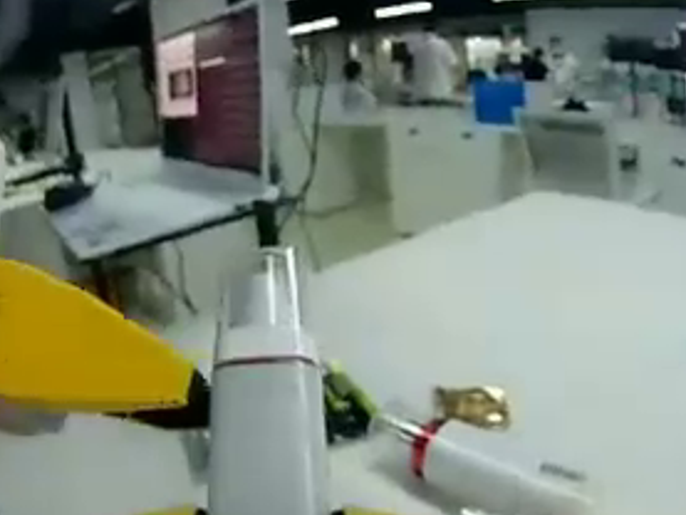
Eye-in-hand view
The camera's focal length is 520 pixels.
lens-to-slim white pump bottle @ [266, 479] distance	0.3 ft
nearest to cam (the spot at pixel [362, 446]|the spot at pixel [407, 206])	The spot at pixel [362, 446]
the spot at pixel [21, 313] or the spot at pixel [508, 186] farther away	The spot at pixel [508, 186]
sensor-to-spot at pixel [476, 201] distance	9.0 ft
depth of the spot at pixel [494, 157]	8.5 ft
